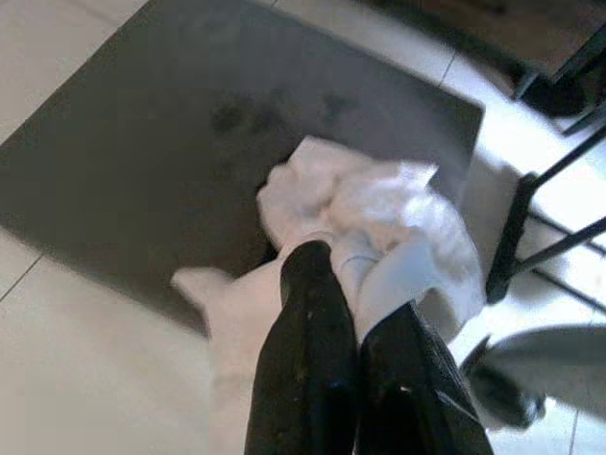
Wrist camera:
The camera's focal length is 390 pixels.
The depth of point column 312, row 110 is 53.3 cm.
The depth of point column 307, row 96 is 54.2 cm.
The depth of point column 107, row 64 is 52.6 cm.
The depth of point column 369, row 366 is 6.1 cm.
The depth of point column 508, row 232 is 101.4 cm.
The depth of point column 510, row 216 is 102.6 cm.
